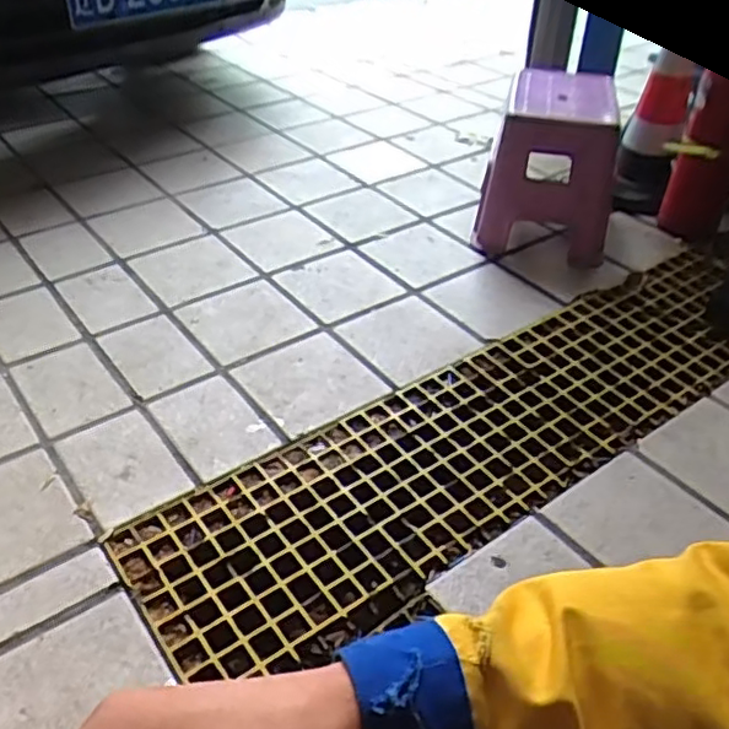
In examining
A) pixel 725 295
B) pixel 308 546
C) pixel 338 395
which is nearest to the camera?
pixel 308 546

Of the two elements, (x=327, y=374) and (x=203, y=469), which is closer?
(x=203, y=469)

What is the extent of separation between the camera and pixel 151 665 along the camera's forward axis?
825 mm

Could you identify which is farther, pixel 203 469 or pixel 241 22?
pixel 241 22

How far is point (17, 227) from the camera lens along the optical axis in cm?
165.3

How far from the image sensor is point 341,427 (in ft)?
3.715

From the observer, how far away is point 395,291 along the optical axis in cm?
145.0

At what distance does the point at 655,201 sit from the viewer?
65.30 inches

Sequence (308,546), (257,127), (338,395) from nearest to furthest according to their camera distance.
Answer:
(308,546) → (338,395) → (257,127)

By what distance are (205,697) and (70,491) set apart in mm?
820

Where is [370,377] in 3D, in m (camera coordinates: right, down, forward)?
(0.009, 0.022, 1.233)

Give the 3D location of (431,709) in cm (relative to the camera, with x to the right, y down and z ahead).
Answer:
(2.6, 13.6, 28.6)

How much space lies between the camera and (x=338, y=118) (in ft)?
7.279

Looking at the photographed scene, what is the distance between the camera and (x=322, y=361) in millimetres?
1262

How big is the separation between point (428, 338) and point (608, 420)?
1.124 feet

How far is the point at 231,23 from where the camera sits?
2450mm

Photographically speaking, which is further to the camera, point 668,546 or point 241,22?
point 241,22

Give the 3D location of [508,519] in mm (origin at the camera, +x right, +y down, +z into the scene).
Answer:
(201, 217, 1012)

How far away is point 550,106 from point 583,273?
14.21 inches

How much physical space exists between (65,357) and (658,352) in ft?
3.438

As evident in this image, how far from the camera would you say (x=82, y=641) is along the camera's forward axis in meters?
0.842

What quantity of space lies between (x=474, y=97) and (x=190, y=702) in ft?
7.090

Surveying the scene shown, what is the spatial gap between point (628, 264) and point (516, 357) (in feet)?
1.455
